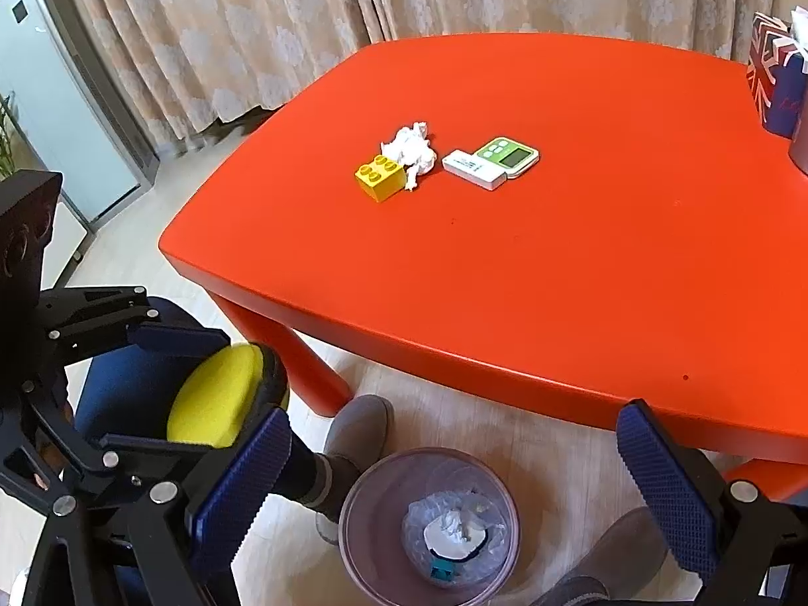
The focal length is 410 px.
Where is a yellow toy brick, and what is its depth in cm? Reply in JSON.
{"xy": [383, 177], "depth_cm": 31.8}
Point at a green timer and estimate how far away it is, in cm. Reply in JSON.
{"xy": [508, 153], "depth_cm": 32.5}
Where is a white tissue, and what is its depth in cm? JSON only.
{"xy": [408, 148], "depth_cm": 34.1}
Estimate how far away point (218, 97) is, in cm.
140.5
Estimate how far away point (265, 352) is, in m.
0.174
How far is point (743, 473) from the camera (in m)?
0.322
